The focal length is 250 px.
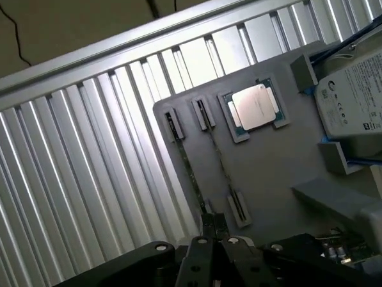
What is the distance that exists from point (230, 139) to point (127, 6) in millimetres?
1013

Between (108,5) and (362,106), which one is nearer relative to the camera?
(362,106)

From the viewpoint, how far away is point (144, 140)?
0.294 meters

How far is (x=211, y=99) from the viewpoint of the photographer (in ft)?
0.931

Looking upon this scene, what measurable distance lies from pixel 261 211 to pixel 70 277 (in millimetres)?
241

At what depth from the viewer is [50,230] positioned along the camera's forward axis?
298 mm

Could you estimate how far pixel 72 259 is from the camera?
29.7 cm

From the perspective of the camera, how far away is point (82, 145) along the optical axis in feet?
0.976

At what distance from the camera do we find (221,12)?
29.6 centimetres

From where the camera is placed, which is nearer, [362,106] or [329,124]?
[362,106]

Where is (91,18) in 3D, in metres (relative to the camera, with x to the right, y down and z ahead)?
(-0.439, -0.551, 1.114)

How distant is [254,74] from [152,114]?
0.406 ft

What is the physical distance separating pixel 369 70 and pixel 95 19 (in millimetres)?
1185

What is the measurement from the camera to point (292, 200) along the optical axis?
0.280 metres

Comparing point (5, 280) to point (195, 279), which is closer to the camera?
point (195, 279)

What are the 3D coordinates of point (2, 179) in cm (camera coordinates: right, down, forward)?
(-22.8, 4.3, 30.1)

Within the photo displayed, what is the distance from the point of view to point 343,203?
18.9cm

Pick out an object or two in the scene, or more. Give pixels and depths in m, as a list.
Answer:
- ram (192, 176): 0.277 m
- hard drive (362, 89): 0.198 m
- processor (253, 108): 0.268 m
